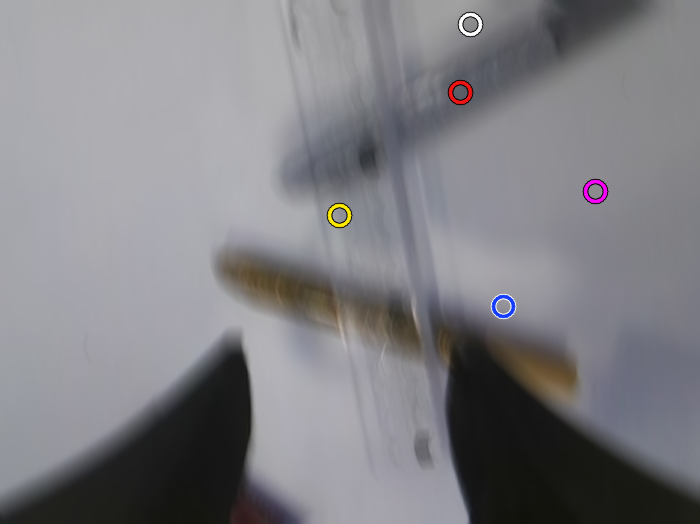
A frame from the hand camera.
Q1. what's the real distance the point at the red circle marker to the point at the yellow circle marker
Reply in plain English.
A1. Best guess: 5.7 cm.

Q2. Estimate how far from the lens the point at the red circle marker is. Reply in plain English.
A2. It's about 16.8 cm away.

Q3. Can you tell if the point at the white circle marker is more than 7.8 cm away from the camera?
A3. yes

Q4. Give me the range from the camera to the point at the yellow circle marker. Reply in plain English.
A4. Its depth is about 18.6 cm.

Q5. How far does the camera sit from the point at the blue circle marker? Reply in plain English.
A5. It's about 18.8 cm away.

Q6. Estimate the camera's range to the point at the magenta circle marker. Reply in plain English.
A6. Roughly 17.8 cm.

